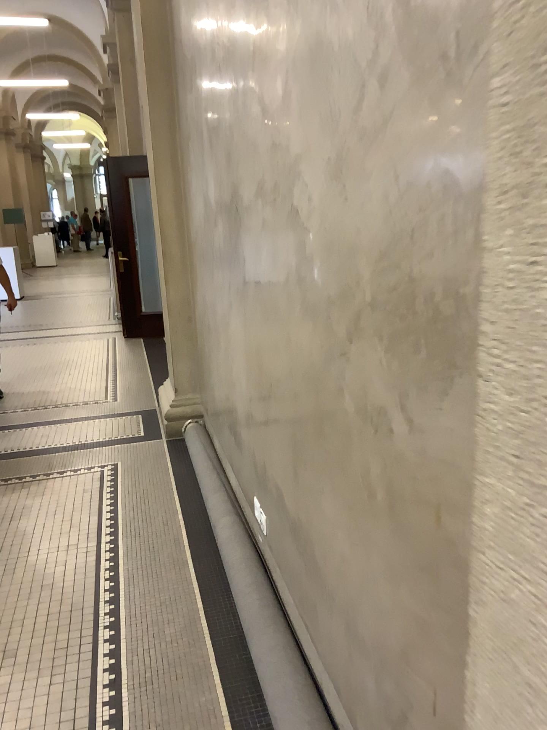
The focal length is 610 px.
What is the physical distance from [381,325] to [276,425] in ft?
3.18

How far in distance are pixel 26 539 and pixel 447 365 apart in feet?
8.79

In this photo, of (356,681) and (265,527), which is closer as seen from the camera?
(356,681)

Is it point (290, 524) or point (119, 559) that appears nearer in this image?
point (290, 524)

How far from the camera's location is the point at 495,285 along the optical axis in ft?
1.54

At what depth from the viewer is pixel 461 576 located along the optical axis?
0.94 m

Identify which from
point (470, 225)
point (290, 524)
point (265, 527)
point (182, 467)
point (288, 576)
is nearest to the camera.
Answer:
point (470, 225)

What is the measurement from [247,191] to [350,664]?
149 centimetres

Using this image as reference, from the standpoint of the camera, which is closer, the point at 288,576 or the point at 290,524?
the point at 290,524

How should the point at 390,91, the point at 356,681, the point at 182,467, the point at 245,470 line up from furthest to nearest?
1. the point at 182,467
2. the point at 245,470
3. the point at 356,681
4. the point at 390,91

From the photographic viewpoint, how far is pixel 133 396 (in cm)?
497

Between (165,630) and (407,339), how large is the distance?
5.73 ft

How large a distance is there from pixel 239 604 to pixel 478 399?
1967 millimetres

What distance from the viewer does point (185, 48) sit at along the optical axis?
10.1 feet

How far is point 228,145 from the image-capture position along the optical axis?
2.34m

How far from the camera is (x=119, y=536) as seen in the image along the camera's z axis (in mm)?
2955

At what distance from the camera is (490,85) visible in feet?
1.50

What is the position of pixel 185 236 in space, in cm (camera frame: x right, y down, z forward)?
(-55, -77, 373)

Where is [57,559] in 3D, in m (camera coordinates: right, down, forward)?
(-1.00, 0.90, 2.78)

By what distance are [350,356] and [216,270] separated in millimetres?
1733

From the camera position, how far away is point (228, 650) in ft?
7.04

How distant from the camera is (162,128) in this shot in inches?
157

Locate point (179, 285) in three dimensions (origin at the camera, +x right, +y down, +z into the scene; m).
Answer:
(-0.66, -0.54, 4.22)
